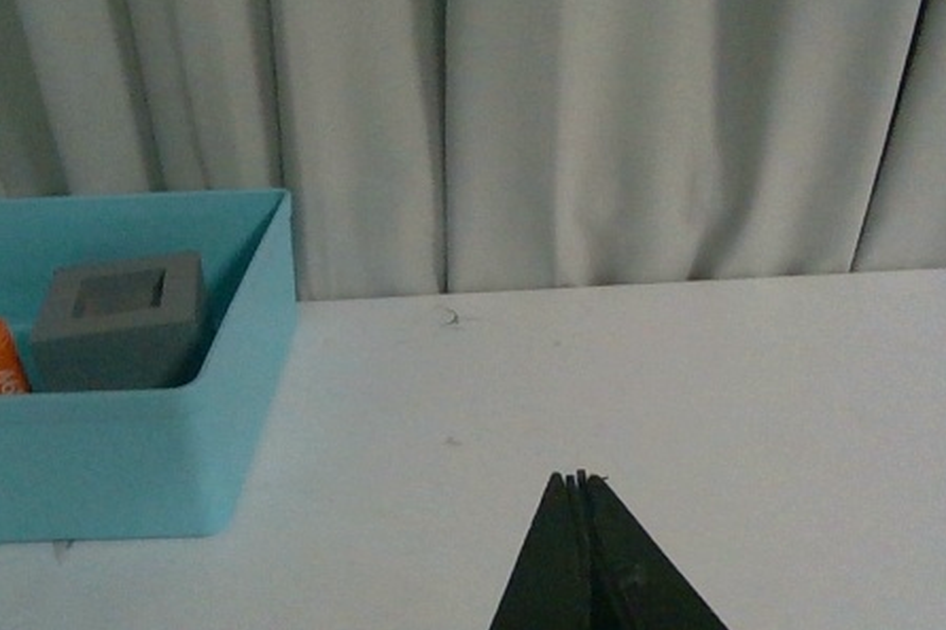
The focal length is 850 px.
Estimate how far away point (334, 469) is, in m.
0.506
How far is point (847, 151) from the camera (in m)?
0.614
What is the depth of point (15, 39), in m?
0.557
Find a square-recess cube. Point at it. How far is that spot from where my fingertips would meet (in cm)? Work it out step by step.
Where the fingertips would meet: pixel (540, 492), depth: about 10.0 cm
Square-recess cube: pixel (121, 323), depth: about 48.2 cm
Ahead = object depth - fingertip depth = 48.2 - 10.0 = 38.2 cm
Right of the fingertips: about -20.9 cm
Down from the fingertips: about -1.1 cm
Distance = sqrt(ahead^2 + right^2 + down^2) = sqrt(38.2^2 + (-20.9)^2 + (-1.1)^2) = 43.6 cm
